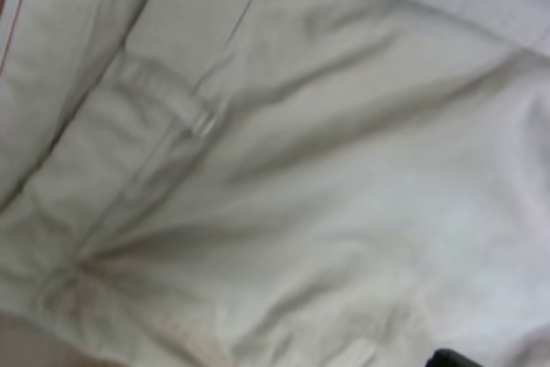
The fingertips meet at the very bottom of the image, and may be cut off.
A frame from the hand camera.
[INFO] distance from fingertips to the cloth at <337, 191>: 6.7 inches
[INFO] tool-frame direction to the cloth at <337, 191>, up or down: down
